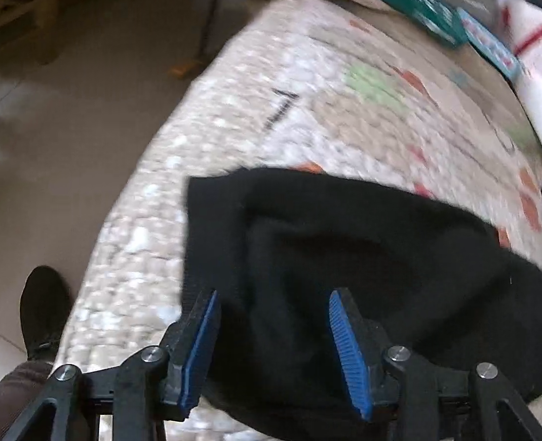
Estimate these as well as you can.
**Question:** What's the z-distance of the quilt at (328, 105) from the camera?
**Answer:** It's about 26.0cm away.

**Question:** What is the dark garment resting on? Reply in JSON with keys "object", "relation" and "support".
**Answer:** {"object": "dark garment", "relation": "on", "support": "patterned bedspread"}

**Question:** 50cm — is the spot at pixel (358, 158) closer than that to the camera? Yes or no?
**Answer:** yes

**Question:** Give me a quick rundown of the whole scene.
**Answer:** A dark garment lies on a pale, patterned bedspread, with two blue-grey gripper fingers reaching in from the bottom edge. Brownish floor shows on the left, with a dark shoe-like item on it. There's some teal and pink patterned fabric in the top right corner.

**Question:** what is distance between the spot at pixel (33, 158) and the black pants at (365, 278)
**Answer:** I get 59.3cm.

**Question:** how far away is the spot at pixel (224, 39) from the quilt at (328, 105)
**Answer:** roughly 63.2cm

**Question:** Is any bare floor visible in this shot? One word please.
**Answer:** Yes

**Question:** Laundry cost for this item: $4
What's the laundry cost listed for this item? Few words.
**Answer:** $4 for the item

